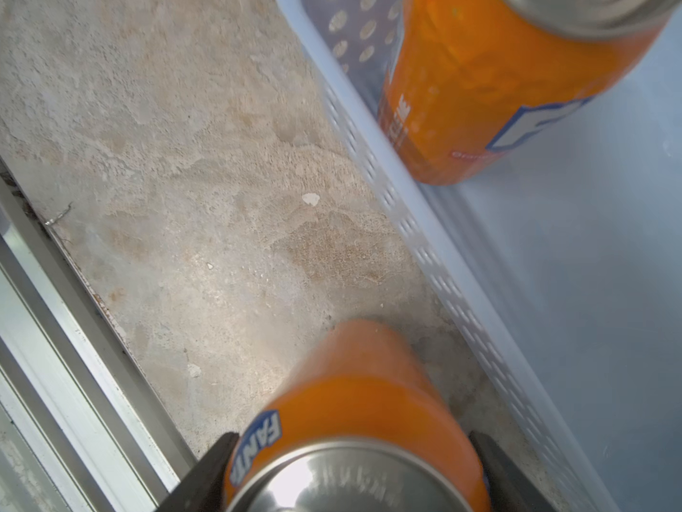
| shallower of the orange can at (355, 407) and the spot at pixel (51, 305) | orange can at (355, 407) |
| depth margin the spot at pixel (484, 417) over the spot at pixel (516, 32) (centimeters) | 11.1 |
| direct distance the spot at pixel (516, 32)–the orange can at (355, 407) (centimeters) | 8.2 |
| viewer distance to the spot at pixel (664, 503) (centimeters) | 17.3 |
| the spot at pixel (130, 464) distance from lens (centimeters) | 18.7 |
| the spot at pixel (160, 430) distance from viewpoint (centimeters) | 18.7 |
| viewer distance to the spot at pixel (373, 290) (centimeters) | 18.3 |
